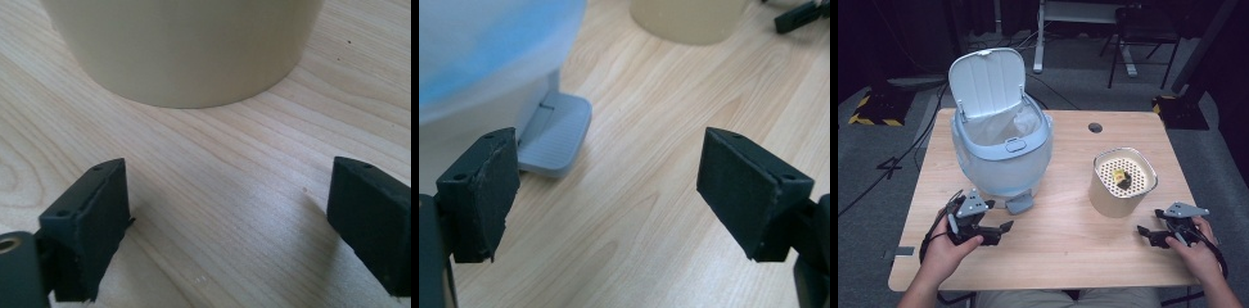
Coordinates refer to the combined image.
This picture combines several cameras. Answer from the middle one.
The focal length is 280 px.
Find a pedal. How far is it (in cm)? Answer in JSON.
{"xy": [555, 131], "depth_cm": 19.5}
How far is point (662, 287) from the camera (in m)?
0.173
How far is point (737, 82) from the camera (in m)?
0.287
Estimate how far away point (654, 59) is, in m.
0.300
